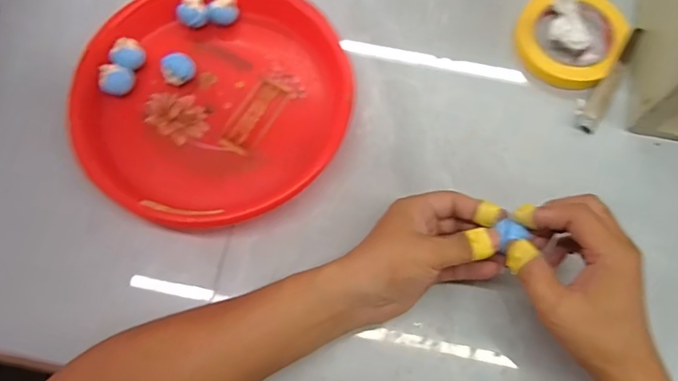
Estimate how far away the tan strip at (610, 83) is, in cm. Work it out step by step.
Edge pixels: (642, 30), (580, 130)
Physical size ≈ 11.6 cm
Size in the image = sqrt((642 - 580)^2 + (130 - 30)^2) = 118 px
Focal length ≈ 480 px
Depth = focal length * physical size / size in the image = 480 * 11.6 / 118 = 47.2 cm
